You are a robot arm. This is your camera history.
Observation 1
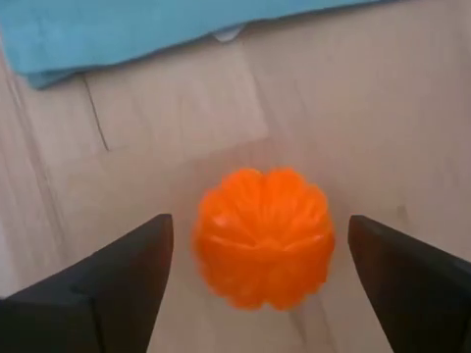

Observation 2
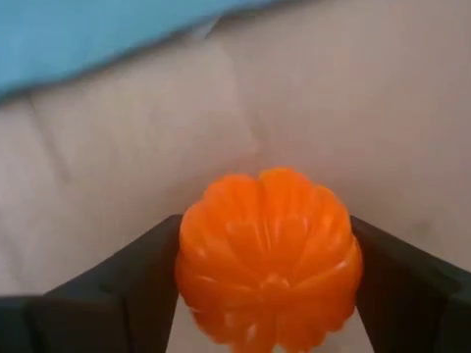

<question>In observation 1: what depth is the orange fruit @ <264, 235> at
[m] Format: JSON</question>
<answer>{"answer_m": 0.101}</answer>
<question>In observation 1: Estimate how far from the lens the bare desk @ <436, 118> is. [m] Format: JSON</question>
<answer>{"answer_m": 0.135}</answer>
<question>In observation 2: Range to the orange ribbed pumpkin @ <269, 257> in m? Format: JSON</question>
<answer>{"answer_m": 0.075}</answer>
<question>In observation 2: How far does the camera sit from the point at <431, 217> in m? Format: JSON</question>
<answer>{"answer_m": 0.114}</answer>
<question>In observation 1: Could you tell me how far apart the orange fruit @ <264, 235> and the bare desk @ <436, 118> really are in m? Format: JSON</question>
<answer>{"answer_m": 0.095}</answer>
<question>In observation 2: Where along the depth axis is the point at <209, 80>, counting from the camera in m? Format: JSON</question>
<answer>{"answer_m": 0.110}</answer>
